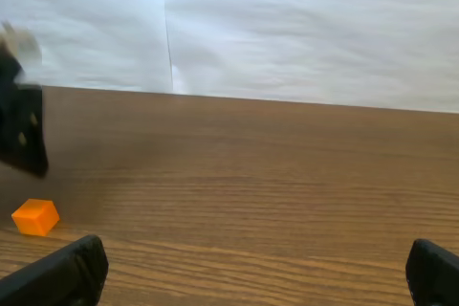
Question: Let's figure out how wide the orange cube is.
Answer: 4.2 cm

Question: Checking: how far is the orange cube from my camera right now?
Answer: 31.1 cm

